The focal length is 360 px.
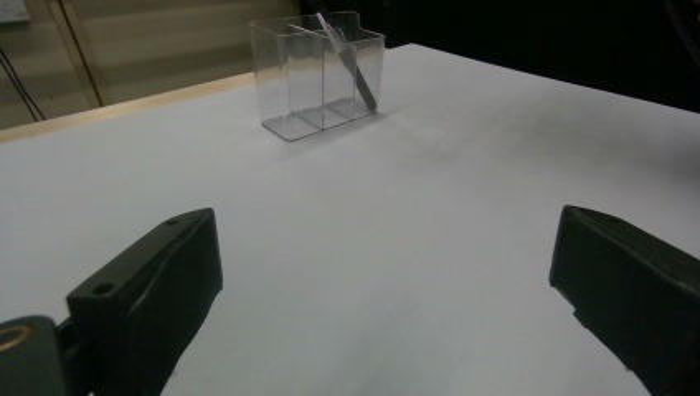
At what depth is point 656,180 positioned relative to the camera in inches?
12.85

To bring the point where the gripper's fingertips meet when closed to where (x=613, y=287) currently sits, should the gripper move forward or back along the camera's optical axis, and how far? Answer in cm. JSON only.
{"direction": "back", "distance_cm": 4.1}

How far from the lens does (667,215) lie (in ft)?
0.94

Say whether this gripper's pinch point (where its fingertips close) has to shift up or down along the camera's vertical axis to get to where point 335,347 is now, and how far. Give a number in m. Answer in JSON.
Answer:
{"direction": "down", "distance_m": 0.069}

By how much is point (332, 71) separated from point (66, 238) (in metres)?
0.25

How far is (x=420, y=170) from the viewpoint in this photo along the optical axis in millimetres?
324

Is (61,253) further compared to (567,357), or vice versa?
(61,253)

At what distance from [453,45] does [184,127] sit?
992 mm

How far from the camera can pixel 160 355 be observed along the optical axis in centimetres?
6.7

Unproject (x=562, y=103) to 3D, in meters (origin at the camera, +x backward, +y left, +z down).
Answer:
(-0.471, -0.280, -0.126)

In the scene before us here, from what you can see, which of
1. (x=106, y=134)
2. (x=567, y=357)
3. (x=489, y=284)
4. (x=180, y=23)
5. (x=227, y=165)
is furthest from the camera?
(x=180, y=23)

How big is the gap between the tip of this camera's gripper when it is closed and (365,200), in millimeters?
171

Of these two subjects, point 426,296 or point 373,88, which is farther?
point 373,88

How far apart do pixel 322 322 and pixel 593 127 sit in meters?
0.40

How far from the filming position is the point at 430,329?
0.637ft

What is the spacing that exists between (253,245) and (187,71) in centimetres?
148.8

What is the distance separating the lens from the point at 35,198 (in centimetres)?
26.8

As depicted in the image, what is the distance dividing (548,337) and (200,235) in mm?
193

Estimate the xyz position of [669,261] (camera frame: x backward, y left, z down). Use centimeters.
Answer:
(-6.5, -5.9, 1.2)

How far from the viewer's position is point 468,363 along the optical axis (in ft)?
0.59

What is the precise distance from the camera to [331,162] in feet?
1.08

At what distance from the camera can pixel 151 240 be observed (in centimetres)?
7.2

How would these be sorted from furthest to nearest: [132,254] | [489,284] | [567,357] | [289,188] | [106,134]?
[106,134], [289,188], [489,284], [567,357], [132,254]

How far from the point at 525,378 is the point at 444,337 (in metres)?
0.04

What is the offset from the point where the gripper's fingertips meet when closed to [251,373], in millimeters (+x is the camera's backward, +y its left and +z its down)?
(-57, 57, 76)

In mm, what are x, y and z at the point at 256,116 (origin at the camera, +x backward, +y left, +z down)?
(-400, 105, -92)
